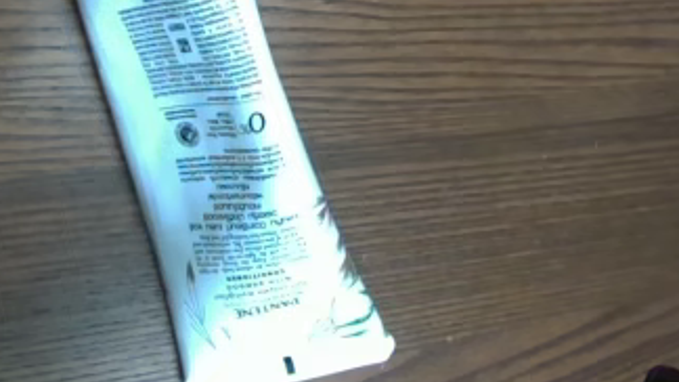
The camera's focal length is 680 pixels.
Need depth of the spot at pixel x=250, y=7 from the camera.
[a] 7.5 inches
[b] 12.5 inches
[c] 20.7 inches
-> a
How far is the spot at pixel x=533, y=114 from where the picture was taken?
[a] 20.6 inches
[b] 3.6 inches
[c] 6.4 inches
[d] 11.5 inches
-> d
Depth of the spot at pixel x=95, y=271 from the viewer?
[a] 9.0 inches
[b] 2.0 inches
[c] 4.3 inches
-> a
